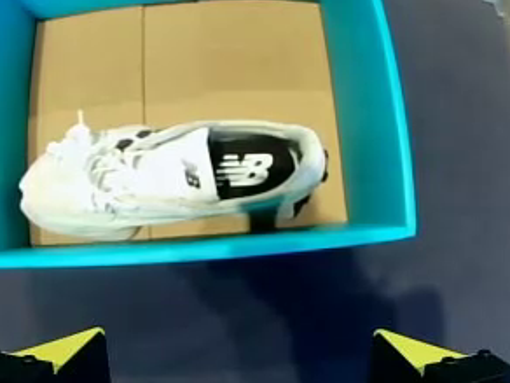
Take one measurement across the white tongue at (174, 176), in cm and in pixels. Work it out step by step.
True size: about 4.4 cm
Edge pixels: (169, 141), (177, 198)
Size in pixels = sqrt((177 - 169)^2 + (198 - 141)^2) = 58 px
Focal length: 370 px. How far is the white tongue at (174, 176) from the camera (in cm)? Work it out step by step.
Depth = focal length * true size / size in pixels = 370 * 4.4 / 58 = 28.1 cm
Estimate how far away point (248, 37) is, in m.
0.39
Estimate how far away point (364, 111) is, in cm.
31.5
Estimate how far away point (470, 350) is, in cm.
39.5
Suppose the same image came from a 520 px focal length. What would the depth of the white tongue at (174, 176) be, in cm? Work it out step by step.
Depth = focal length * true size / size in pixels = 520 * 4.4 / 58 = 39.4 cm
